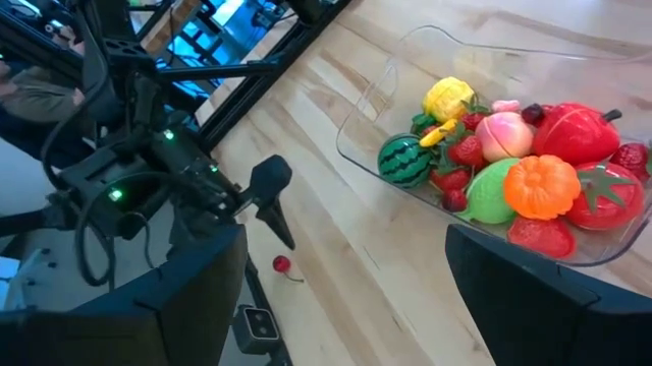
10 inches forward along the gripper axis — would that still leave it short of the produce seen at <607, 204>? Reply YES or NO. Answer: NO
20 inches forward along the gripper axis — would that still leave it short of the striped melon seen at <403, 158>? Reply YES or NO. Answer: NO
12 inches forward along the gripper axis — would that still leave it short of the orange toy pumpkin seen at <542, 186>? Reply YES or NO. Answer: NO
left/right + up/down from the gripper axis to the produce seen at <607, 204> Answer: Aligning the claw with the produce seen at <607, 204> in gripper coordinates takes 202 millimetres right and 47 millimetres down.
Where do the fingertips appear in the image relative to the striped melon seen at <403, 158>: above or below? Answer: The fingertips appear below the striped melon seen at <403, 158> in the image.
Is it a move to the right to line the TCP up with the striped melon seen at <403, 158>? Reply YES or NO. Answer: YES
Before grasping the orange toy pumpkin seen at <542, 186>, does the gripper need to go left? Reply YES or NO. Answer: NO
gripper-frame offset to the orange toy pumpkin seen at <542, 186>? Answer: You'd move 154 millimetres right, 35 millimetres down and 137 millimetres forward.
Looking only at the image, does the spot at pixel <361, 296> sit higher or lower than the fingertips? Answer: The spot at pixel <361, 296> is lower in the image.
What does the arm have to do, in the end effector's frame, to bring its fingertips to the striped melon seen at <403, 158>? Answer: In the gripper's frame, the offset from the fingertips to the striped melon seen at <403, 158> is 74 millimetres right, 45 millimetres down and 248 millimetres forward.
